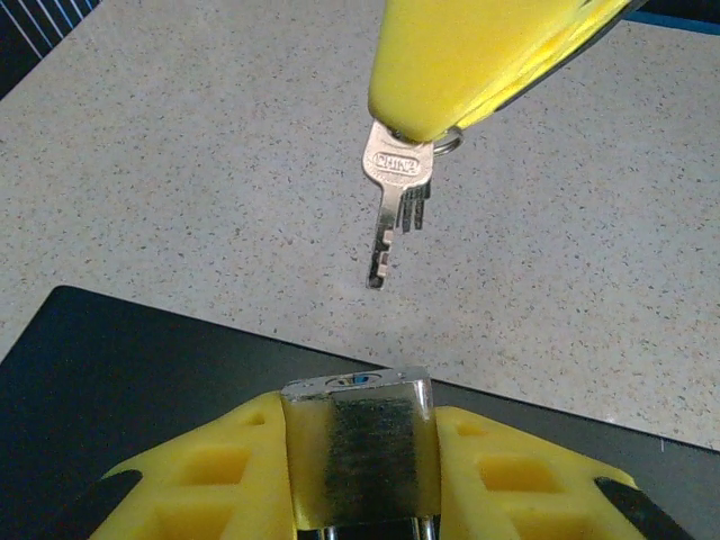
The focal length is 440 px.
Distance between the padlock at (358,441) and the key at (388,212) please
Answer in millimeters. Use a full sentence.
The distance separating the padlock at (358,441) and the key at (388,212) is roughly 45 mm.
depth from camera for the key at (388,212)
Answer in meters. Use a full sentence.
The estimated depth of the key at (388,212) from the camera is 0.089 m.
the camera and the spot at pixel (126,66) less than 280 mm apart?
no
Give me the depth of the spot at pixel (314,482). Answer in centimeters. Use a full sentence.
Relative to the camera, the spot at pixel (314,482) sits at a depth of 8.0 cm.
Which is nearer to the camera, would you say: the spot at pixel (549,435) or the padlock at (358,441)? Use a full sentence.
Of the spot at pixel (549,435) and the padlock at (358,441), the lower depth value goes to the padlock at (358,441).
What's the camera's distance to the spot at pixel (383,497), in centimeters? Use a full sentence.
The spot at pixel (383,497) lies at roughly 7.9 cm from the camera.
